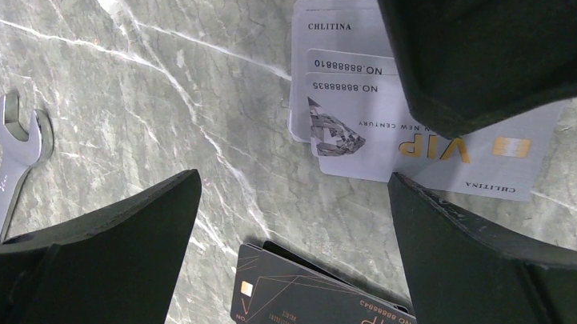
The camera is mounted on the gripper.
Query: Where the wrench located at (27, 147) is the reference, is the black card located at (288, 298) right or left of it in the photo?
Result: Right.
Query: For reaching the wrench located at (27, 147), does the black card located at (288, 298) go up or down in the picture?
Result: Up.
